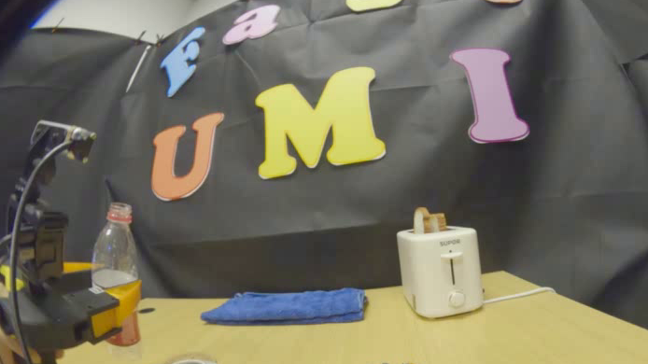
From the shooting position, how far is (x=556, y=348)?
22.4 cm

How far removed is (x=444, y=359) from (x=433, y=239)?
222 mm

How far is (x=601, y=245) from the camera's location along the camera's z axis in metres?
0.471

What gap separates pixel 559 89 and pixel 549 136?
16.4cm

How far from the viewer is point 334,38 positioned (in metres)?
0.898

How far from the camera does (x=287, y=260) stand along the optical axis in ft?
2.547

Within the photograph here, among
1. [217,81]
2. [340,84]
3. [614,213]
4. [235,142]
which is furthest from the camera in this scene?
[217,81]

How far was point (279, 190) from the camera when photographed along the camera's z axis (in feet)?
2.714

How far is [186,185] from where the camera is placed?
3.090 feet

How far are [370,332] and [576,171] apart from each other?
637mm

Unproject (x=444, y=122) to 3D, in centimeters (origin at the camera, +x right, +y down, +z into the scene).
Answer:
(28.4, -17.4, 68.1)

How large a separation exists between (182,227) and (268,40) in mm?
785

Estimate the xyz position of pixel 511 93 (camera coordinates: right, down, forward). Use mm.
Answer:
(437, -274, 611)

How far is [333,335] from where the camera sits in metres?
0.440

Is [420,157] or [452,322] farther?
[420,157]

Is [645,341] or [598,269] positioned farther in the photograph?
[598,269]

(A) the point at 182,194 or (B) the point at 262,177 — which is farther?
(A) the point at 182,194

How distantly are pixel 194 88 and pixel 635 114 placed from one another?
1.456 metres

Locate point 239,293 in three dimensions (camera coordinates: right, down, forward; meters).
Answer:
(-0.245, 0.325, 0.744)

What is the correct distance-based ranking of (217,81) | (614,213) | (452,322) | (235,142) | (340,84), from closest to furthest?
(452,322) < (614,213) < (340,84) < (235,142) < (217,81)

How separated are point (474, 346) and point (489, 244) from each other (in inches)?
16.08

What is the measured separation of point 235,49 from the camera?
1.049m

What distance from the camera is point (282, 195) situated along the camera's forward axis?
32.30 inches
